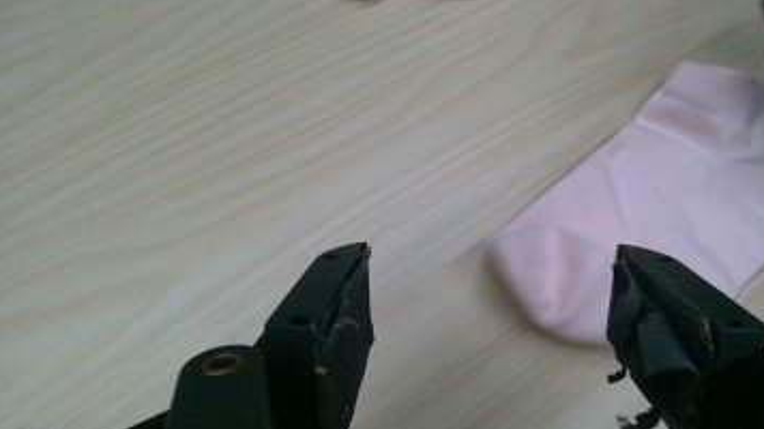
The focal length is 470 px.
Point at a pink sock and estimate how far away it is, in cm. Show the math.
Pixel: (711, 181)
Opposite edges: (603, 148), (735, 292)
Span in the image = √((735 - 603)² + (292 - 148)²) = 195 px
Actual span ≈ 8.0 cm
Distance = focal length × actual span / span in the image = 470 × 8.0 / 195 = 19.3 cm
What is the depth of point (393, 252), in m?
0.181
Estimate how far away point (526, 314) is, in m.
0.173
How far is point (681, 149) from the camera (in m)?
0.210
